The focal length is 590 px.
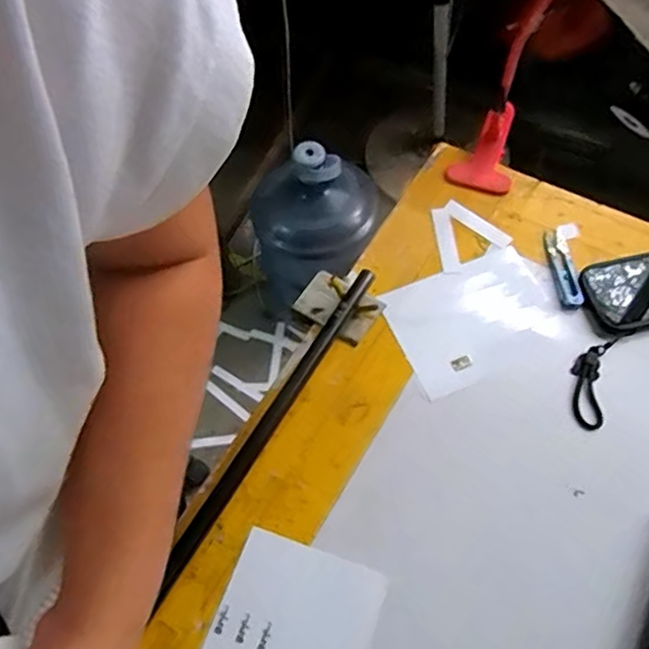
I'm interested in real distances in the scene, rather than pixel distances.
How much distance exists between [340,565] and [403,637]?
7.5 cm

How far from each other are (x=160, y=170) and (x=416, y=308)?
0.41 metres

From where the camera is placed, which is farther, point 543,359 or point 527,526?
point 543,359

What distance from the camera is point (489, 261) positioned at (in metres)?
0.63

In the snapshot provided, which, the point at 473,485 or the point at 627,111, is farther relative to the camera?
the point at 627,111

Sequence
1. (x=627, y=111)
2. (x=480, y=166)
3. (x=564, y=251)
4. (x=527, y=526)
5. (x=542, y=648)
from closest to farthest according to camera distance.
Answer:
(x=542, y=648) → (x=527, y=526) → (x=564, y=251) → (x=480, y=166) → (x=627, y=111)

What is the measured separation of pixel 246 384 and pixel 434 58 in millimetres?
903

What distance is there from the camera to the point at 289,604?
474 millimetres

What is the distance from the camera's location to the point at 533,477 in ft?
1.69

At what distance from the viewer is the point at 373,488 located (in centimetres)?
52.6

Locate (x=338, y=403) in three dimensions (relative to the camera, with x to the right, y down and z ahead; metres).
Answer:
(0.014, 0.075, 0.555)

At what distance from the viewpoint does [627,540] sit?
0.48 m

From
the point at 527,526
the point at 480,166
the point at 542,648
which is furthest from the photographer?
the point at 480,166

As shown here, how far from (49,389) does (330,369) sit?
1.157 ft

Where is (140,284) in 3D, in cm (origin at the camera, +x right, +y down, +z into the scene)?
(-9.7, -2.1, 31.7)

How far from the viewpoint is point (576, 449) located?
523 millimetres

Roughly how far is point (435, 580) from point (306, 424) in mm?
177

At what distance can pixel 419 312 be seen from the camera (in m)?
0.60

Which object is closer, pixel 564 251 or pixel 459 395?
pixel 459 395

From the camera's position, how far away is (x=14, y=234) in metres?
0.18

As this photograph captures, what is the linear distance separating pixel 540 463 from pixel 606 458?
0.06 m

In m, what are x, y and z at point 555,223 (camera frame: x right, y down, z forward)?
(0.255, -0.110, 0.649)

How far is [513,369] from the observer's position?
1.852 ft
